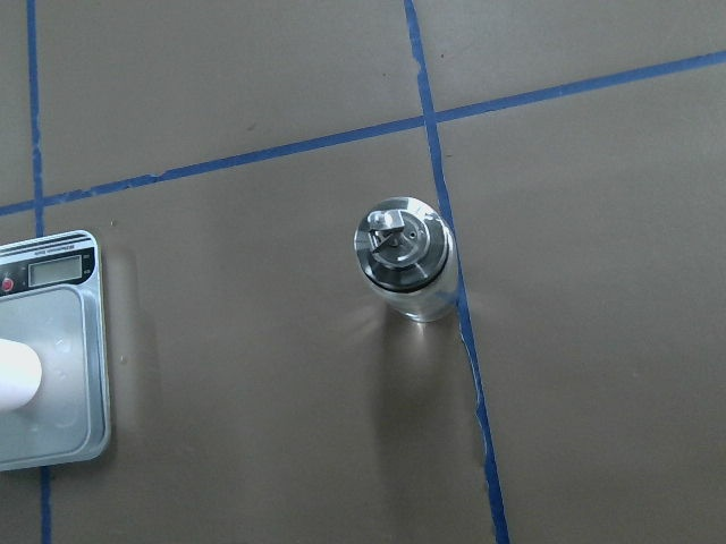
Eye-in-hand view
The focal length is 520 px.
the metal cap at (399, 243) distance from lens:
28.0 cm
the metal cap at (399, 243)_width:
5.1 cm
